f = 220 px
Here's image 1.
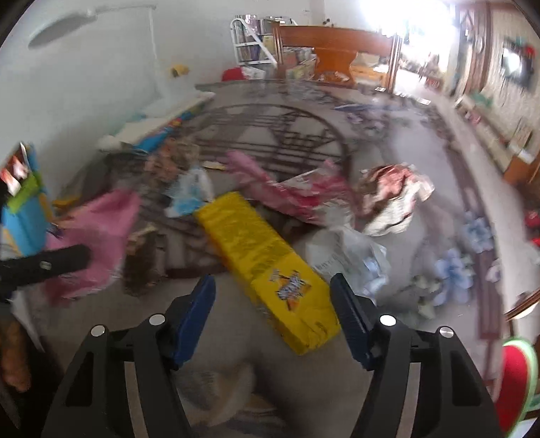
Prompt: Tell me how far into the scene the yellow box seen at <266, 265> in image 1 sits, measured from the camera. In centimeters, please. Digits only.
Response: 13.3

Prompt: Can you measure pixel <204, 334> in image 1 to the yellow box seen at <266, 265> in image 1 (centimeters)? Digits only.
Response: 9.3

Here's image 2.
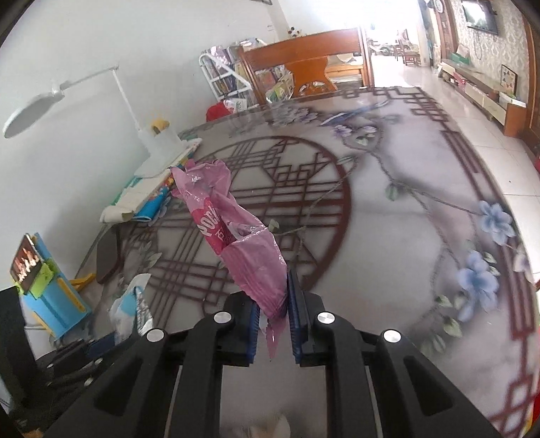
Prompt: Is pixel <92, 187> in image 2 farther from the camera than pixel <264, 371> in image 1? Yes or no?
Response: yes

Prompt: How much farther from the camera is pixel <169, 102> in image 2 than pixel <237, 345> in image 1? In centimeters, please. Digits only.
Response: 61.1

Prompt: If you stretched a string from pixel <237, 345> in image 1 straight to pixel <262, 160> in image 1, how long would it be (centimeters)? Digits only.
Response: 24.1

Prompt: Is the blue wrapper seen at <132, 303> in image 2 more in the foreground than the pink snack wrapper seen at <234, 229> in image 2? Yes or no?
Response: no

